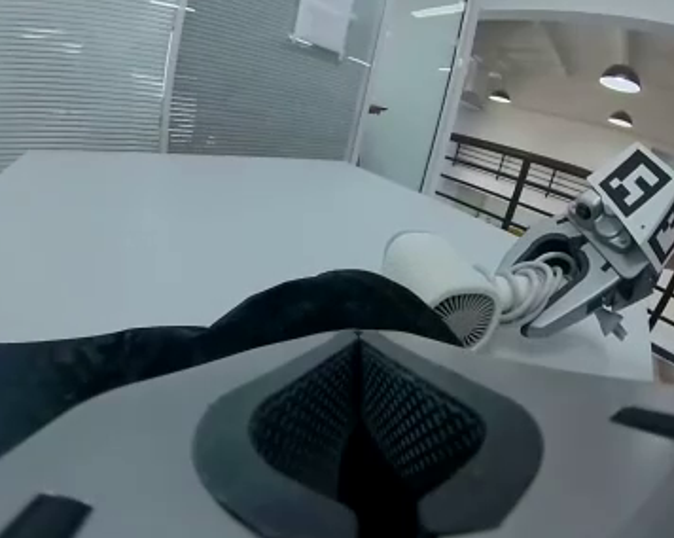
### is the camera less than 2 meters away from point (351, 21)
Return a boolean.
true

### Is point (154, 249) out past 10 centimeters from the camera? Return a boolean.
true

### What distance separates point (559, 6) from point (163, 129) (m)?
approx. 2.552 meters

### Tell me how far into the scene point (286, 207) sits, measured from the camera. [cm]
approx. 48.0 centimeters

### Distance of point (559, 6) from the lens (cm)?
approx. 108.3 centimeters

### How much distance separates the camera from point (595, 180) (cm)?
approx. 20.7 centimeters

